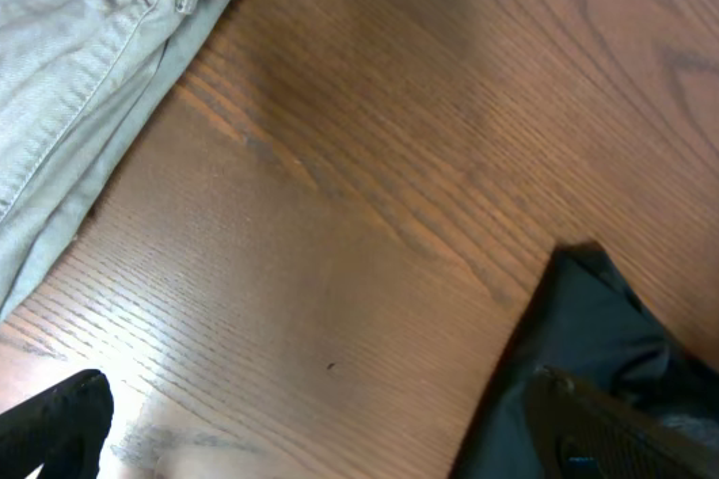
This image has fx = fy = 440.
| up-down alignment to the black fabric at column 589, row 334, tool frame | 16.4cm down. |
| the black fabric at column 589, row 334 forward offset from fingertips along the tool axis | 22.3cm. |
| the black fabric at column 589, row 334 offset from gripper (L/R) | 22.7cm to the right. |
